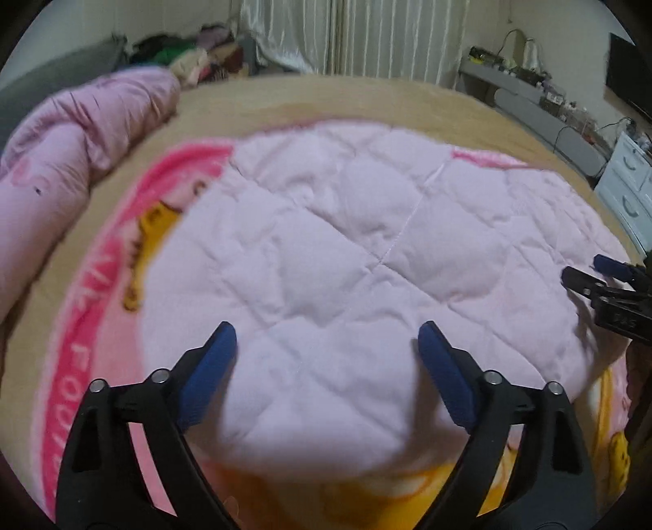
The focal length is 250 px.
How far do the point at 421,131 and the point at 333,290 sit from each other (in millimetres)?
552

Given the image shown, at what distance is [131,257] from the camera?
0.254 m

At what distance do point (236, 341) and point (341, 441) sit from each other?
71mm

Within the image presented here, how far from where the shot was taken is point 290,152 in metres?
0.210

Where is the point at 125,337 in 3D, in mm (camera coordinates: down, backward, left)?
(83, -196, 214)

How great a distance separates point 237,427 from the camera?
0.094 metres

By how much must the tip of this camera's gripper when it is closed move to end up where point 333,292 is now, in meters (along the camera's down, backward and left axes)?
(-0.017, -0.005, -0.004)

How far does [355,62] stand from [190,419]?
2498 millimetres

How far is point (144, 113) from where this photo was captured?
19.20 inches

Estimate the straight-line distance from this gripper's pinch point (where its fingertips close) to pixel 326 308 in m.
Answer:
0.009

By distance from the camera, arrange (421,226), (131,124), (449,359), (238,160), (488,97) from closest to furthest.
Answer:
(449,359)
(421,226)
(238,160)
(131,124)
(488,97)

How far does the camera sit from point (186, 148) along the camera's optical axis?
398 mm

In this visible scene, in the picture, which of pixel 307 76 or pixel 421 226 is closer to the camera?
pixel 421 226

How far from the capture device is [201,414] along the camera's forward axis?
0.225ft

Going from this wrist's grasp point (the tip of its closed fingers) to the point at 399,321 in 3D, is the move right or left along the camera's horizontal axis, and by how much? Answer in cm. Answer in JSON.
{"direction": "right", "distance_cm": 3.8}

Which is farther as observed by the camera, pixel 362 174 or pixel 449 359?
pixel 362 174

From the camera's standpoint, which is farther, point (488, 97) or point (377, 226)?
point (488, 97)

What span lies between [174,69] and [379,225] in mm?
1594

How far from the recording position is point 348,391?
0.107 m

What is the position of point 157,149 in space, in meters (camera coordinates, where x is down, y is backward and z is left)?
(-0.288, -0.499, 0.437)

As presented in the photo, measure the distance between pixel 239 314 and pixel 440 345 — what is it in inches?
4.02

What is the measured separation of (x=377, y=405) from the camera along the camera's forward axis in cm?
10.2

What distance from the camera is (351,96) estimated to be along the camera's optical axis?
71.3 cm

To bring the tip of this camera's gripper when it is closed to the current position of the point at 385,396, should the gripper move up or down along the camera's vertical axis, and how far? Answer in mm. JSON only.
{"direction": "down", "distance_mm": 30}

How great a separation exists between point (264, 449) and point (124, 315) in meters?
0.235

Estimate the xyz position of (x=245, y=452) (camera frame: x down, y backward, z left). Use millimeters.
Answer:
(90, -88, 37)

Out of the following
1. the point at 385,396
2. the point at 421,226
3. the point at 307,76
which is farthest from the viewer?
the point at 307,76
